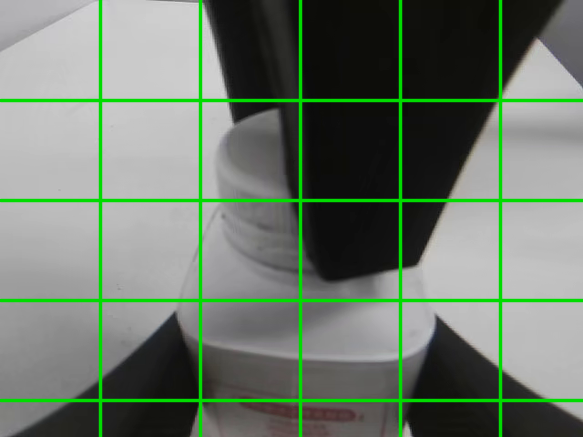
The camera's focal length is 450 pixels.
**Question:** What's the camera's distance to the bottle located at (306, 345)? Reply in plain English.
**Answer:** In camera coordinates, the bottle located at (306, 345) has a depth of 3.5 inches.

